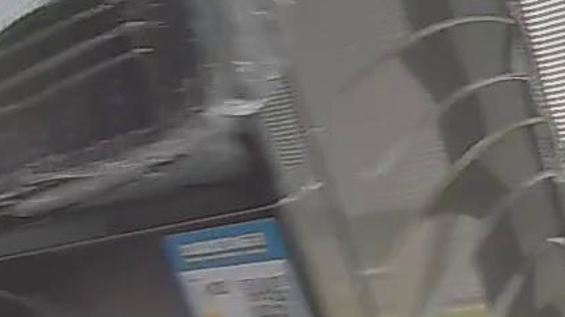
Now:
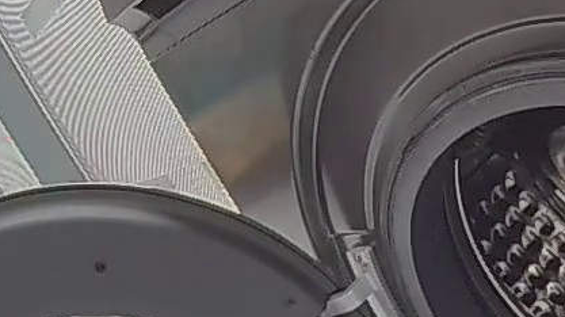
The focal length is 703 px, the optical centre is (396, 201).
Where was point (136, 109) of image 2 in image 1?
out of view
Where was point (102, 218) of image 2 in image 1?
out of view
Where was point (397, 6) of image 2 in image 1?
out of view
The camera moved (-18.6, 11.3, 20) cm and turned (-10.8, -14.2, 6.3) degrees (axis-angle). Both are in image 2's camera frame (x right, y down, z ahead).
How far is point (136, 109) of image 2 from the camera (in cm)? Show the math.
In image 1: out of view, so can't triangulate
Depth by eye: about 198.9 cm
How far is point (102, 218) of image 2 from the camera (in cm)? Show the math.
In image 1: out of view, so can't triangulate
Depth by eye: about 43.8 cm
